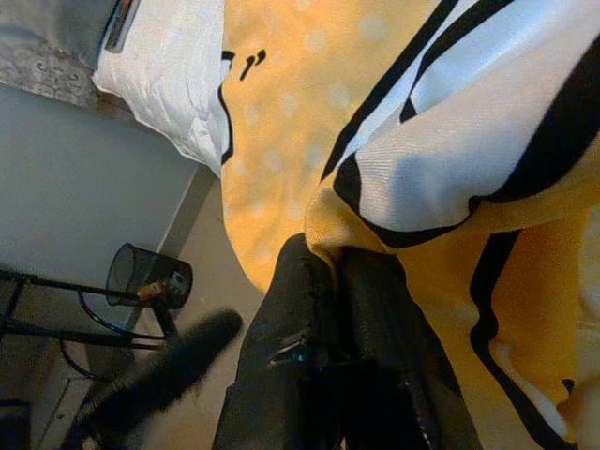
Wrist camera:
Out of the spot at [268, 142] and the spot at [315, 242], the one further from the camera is the spot at [268, 142].
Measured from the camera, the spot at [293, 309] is 7 centimetres away.
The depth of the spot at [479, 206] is 7 centimetres.
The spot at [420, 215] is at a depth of 7 centimetres.
